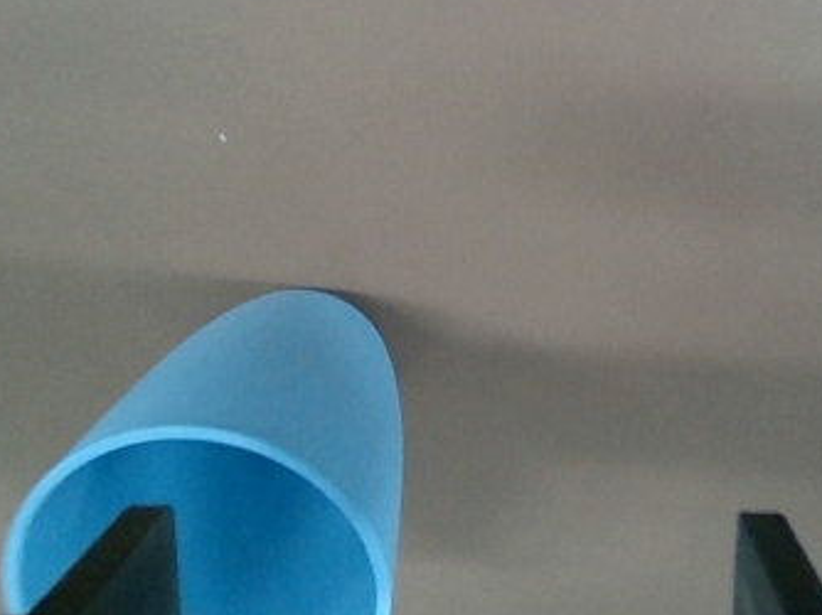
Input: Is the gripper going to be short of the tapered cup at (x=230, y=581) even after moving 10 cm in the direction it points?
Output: No
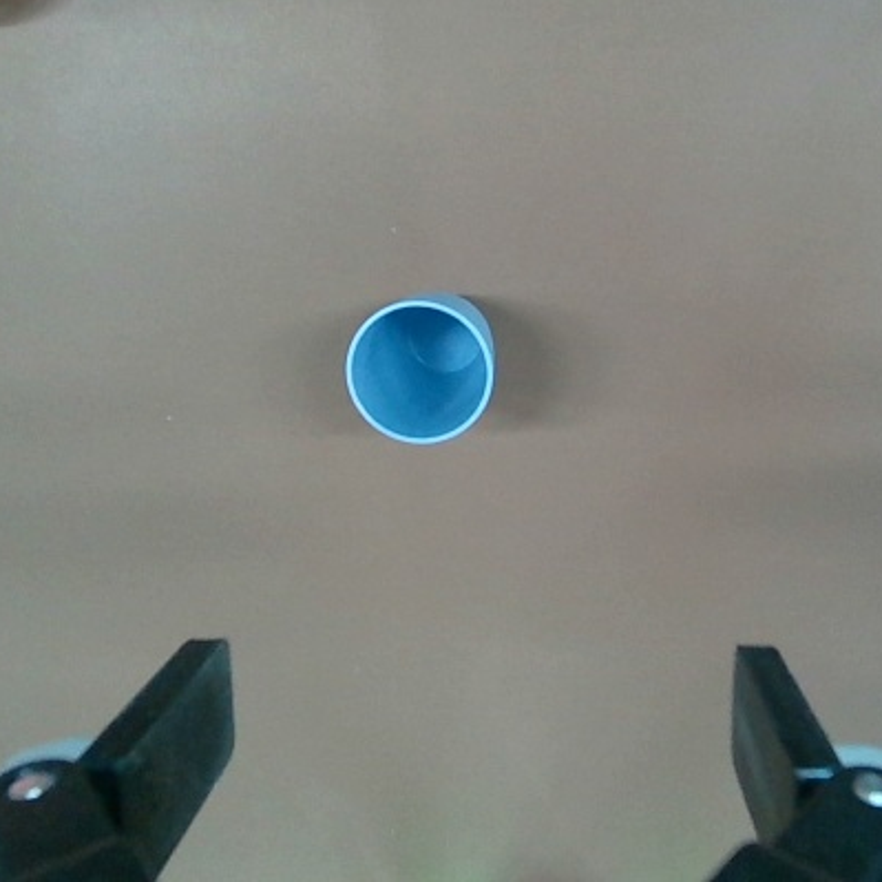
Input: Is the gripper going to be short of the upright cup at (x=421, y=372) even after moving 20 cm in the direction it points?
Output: Yes
